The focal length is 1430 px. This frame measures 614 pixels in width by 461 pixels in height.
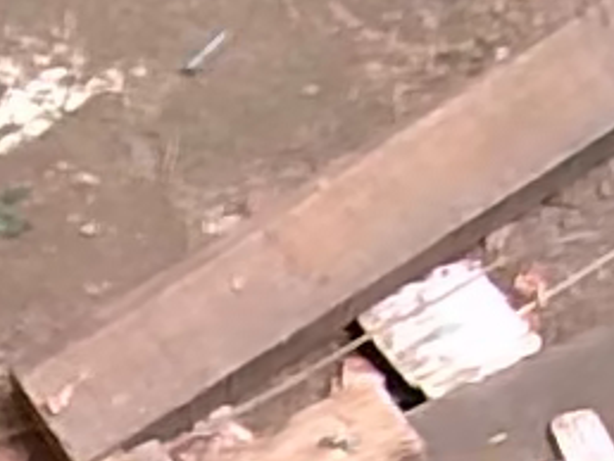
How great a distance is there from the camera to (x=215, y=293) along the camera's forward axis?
23.47 inches

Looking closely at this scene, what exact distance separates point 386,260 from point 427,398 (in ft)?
0.200

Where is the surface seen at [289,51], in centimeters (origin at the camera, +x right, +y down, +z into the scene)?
(-0.9, -8.6, 69.6)

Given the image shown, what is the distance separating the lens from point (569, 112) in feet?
2.128

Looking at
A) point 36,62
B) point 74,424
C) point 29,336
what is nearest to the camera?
point 74,424

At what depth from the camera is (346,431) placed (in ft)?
1.747

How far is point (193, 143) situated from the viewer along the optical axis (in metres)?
0.672

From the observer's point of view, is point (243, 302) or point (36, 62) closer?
point (243, 302)

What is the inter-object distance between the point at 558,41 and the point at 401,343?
0.527 ft

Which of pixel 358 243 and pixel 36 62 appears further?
pixel 36 62

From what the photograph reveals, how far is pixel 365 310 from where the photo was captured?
0.621 metres

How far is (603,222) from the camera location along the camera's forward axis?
674mm

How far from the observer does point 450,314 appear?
2.064 feet

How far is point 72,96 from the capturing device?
679mm

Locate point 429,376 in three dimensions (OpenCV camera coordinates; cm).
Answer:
(5.2, 6.3, 61.2)

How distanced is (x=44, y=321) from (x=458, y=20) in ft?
0.834

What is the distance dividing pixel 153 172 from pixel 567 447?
0.228m

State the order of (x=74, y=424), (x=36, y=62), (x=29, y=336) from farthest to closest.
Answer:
1. (x=36, y=62)
2. (x=29, y=336)
3. (x=74, y=424)

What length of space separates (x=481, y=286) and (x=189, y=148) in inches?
5.91

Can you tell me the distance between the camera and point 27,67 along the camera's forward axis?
0.684 metres

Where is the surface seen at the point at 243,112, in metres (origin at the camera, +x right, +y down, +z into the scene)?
(-0.030, -0.055, 0.678)

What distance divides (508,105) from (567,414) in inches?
5.78
